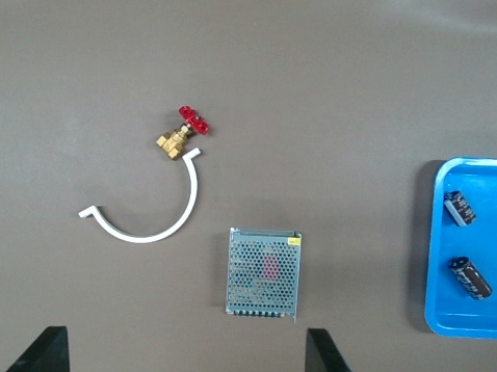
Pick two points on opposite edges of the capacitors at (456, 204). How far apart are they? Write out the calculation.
True size ≈ 5.3 cm
Endpoints: (449, 193), (468, 223)
Apparent size = √((468 - 449)² + (223 - 193)²) = 36 px
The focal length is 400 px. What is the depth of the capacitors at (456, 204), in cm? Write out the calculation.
Depth = focal length × true size / apparent size = 400 × 5.3 / 36 = 58.9 cm
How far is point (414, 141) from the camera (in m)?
0.61
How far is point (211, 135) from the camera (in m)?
0.60
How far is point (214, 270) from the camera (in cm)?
60.9
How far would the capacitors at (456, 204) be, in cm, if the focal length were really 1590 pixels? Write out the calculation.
Depth = focal length × true size / apparent size = 1590 × 5.3 / 36 = 234.1 cm
